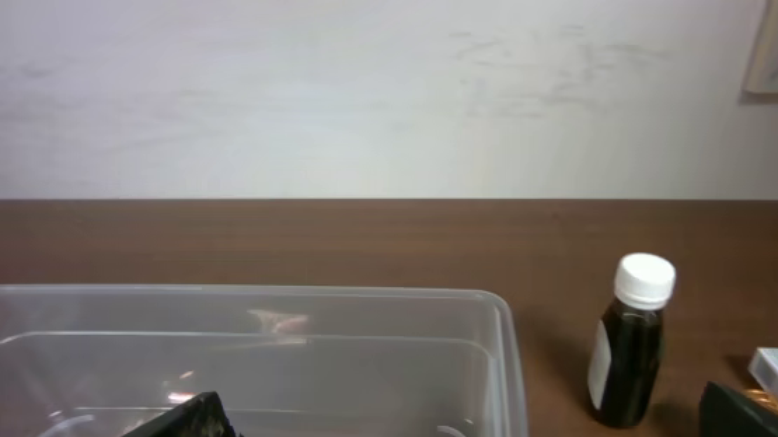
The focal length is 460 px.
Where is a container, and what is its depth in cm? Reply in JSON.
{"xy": [281, 297], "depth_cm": 26.5}
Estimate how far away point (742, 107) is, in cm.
56.9
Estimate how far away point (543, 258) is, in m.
0.497
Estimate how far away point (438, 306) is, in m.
0.262
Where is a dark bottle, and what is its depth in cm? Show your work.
Pixel: (632, 343)
Opposite edges: (596, 332), (662, 347)
Apparent size = sqrt((662 - 596)^2 + (347 - 332)^2) = 68 px
True size: about 3.9 cm
Distance from the camera = focal length * true size / apparent size = 460 * 3.9 / 68 = 26.4 cm
